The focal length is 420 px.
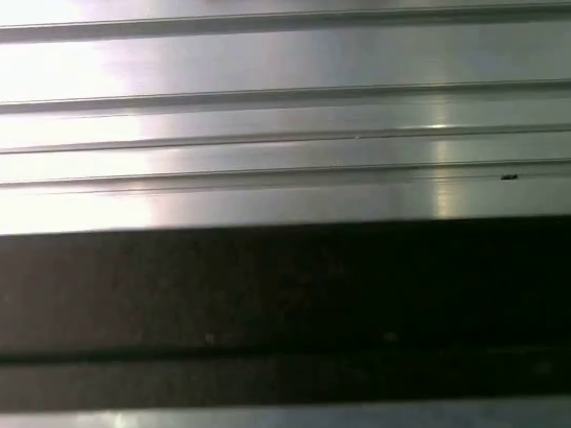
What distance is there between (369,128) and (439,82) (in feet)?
0.14

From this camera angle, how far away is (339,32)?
21.1 centimetres

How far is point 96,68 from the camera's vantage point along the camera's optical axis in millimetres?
213

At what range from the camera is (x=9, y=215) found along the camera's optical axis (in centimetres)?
21.4

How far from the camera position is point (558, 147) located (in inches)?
8.28

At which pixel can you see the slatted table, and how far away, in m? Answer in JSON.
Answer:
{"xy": [295, 110], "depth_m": 0.213}

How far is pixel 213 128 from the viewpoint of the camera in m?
0.21

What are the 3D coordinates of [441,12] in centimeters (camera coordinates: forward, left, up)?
(21.0, -7.9, 10.2)

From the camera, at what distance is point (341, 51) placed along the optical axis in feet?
0.69

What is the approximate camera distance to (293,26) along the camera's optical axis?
21.2 centimetres

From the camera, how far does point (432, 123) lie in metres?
0.21

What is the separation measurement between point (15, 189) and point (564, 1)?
0.30 metres

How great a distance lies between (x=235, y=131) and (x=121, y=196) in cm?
6.8

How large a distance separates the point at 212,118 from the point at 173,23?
52 mm

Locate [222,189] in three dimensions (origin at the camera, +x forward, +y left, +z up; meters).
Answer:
(0.214, 0.032, 0.012)
